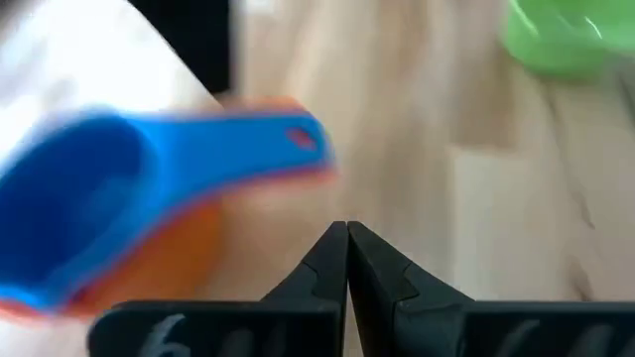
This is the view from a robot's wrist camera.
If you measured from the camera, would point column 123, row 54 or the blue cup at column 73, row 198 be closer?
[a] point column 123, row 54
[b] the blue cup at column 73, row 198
b

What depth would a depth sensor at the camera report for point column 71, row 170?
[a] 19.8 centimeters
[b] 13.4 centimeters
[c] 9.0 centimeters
b

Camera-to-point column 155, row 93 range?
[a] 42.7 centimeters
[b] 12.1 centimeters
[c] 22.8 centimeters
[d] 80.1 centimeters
c

